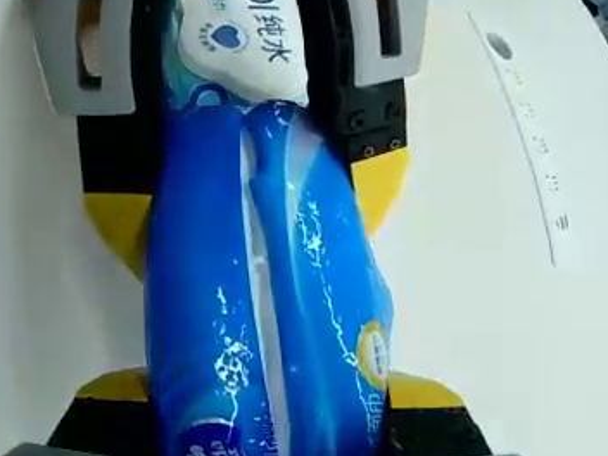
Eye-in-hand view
The spot at (116, 78) and the spot at (187, 37): which of them is farther from the lens? spot at (187, 37)
What's the depth to the spot at (541, 268)? Report lengths in cm. Digits only. 28.0
depth of the spot at (292, 49)
Report lengths in cm. Digits only. 16.2
